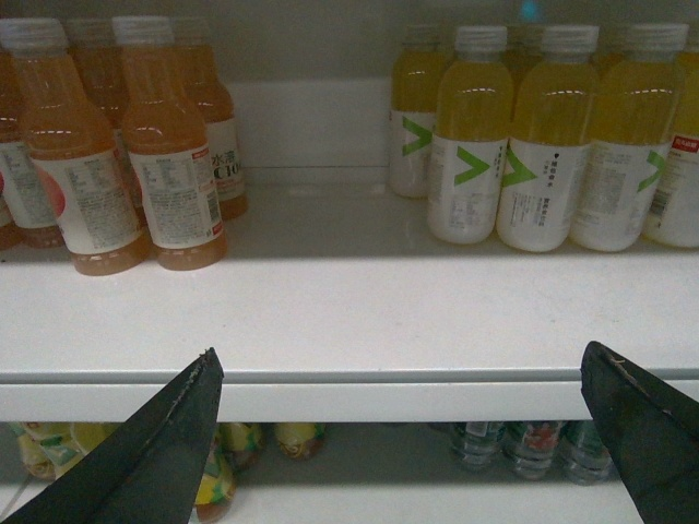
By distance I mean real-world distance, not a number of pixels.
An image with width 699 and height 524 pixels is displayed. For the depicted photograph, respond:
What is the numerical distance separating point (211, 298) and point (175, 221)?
73 millimetres

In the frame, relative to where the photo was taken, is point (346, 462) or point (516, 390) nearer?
point (516, 390)

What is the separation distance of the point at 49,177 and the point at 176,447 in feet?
1.148

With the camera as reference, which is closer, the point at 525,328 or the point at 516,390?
the point at 516,390

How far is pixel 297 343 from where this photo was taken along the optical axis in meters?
0.307

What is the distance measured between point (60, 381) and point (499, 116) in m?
0.380

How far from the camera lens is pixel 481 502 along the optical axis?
0.501 meters

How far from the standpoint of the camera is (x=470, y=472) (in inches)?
20.99

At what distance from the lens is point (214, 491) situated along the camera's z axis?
0.457 meters

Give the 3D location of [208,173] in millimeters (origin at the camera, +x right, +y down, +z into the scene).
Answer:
(-128, -86, 369)

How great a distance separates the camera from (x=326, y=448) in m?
0.560

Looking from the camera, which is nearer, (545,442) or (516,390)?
(516,390)

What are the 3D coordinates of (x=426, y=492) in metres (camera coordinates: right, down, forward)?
(0.079, 0.257, 0.512)

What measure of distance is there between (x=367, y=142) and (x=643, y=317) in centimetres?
34.9

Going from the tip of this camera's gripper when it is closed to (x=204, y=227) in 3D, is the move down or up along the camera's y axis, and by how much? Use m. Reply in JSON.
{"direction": "up", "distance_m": 0.063}

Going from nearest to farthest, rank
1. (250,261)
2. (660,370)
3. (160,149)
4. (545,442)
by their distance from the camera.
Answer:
(660,370) → (160,149) → (250,261) → (545,442)

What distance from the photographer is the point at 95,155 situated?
343mm

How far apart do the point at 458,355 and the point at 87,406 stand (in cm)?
25.2

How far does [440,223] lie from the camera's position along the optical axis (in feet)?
1.361

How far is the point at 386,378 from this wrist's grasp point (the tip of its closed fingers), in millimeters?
191

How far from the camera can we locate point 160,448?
73 mm

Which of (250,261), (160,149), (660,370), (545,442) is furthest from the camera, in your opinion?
(545,442)

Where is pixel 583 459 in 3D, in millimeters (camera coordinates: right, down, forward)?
(259, 213, 500)

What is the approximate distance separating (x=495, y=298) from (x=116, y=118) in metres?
0.371

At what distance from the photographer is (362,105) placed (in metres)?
0.510

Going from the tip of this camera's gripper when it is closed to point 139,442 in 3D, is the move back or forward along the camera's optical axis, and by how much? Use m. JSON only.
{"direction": "back", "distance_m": 0.030}

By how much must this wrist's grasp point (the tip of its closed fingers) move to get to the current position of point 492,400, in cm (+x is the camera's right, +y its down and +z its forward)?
(7.8, 6.0, 18.6)
